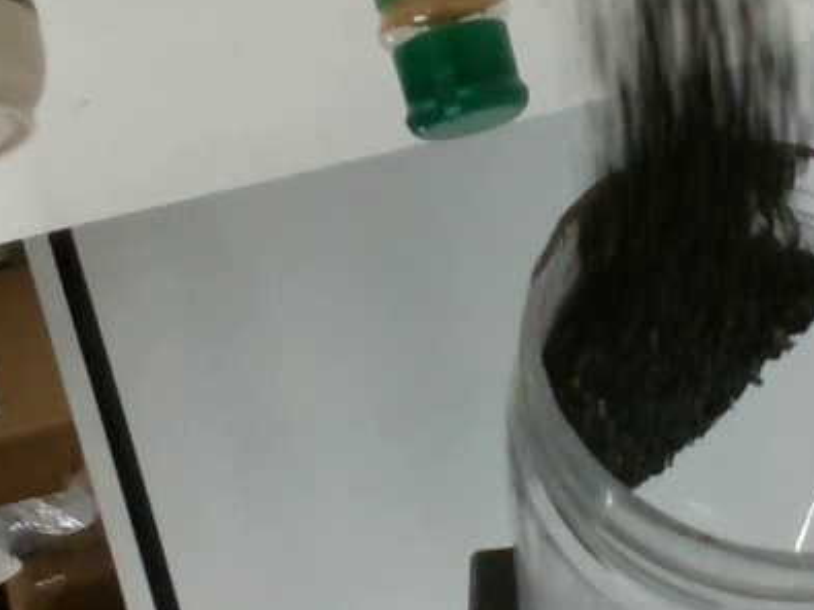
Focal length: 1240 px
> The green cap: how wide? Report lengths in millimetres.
31
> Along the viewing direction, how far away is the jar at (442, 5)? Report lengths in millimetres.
338
